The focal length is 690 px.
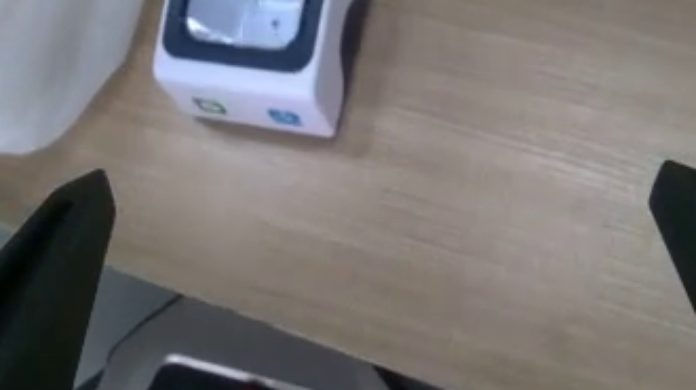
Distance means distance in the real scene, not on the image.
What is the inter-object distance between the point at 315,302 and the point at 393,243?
0.173 ft

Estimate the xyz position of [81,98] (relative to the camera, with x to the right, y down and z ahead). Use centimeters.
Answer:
(-15.7, -5.7, 40.1)

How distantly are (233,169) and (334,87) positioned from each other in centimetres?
7.8

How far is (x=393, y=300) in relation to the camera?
1.179 ft

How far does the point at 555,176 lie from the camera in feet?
1.164

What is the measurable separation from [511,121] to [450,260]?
8.0 cm

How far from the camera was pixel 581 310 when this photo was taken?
338 millimetres

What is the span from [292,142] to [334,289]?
8.7 centimetres

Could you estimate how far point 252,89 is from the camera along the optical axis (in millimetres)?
347

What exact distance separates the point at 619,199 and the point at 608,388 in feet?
0.305

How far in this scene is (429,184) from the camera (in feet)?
1.207

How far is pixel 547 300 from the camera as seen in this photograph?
343 mm

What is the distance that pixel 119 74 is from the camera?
0.426 meters

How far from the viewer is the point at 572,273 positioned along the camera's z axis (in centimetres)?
34.3

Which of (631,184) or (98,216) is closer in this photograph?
(98,216)

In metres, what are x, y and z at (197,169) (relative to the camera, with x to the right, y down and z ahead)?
(-0.088, -0.015, 0.401)

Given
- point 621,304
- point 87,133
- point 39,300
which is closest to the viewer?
point 39,300

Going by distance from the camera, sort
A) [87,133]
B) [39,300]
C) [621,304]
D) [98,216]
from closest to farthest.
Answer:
[39,300], [98,216], [621,304], [87,133]

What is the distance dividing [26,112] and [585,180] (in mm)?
304

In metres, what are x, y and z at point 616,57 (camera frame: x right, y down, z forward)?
(0.138, -0.070, 0.361)

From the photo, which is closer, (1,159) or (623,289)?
(623,289)

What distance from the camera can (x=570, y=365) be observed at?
0.334 m
